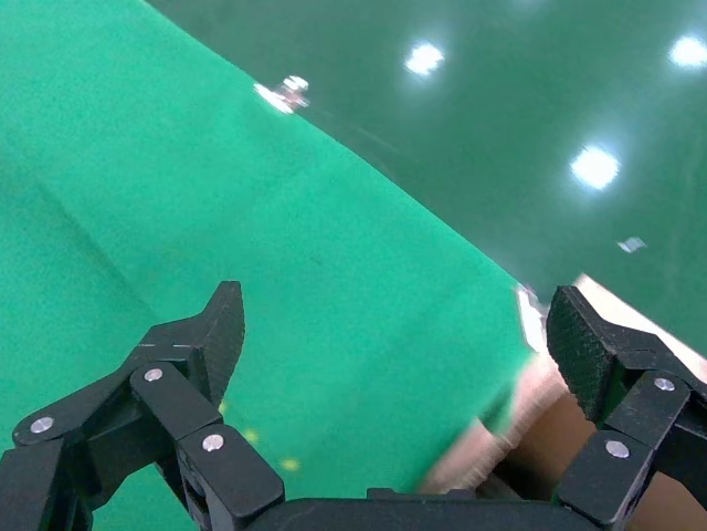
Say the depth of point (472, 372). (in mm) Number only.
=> 481
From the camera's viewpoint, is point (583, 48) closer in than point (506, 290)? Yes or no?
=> no
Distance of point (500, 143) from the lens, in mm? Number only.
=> 604
